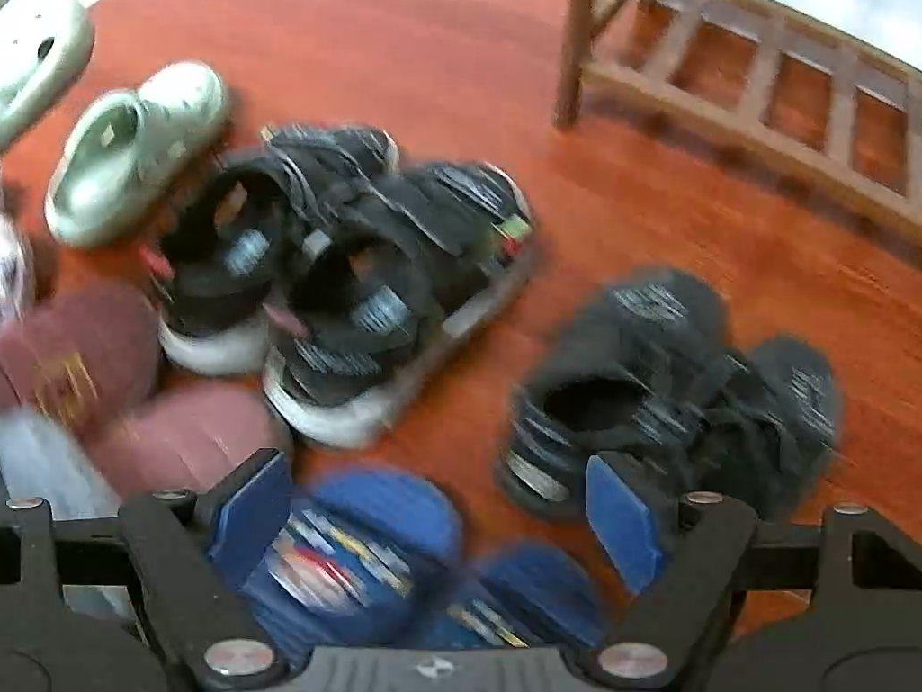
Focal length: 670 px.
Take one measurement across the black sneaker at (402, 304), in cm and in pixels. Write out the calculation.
Physical span ≈ 9.1 cm
Edge pixels: (327, 231), (452, 352)
Span in the image = sqrt((452 - 327)^2 + (352 - 231)^2) = 174 px
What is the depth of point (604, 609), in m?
0.27
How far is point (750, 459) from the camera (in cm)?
23.8
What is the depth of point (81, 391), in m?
0.30
